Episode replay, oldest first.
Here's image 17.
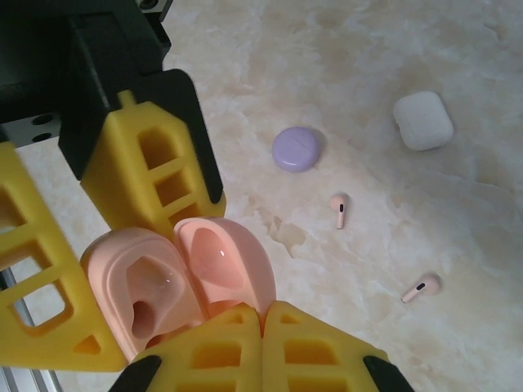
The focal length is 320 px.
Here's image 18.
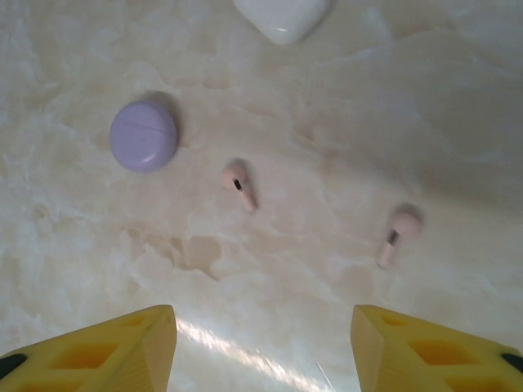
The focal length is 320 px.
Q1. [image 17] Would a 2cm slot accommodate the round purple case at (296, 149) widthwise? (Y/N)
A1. N

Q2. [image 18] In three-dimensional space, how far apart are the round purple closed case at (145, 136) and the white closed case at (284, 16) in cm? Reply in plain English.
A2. Best guess: 11.5cm.

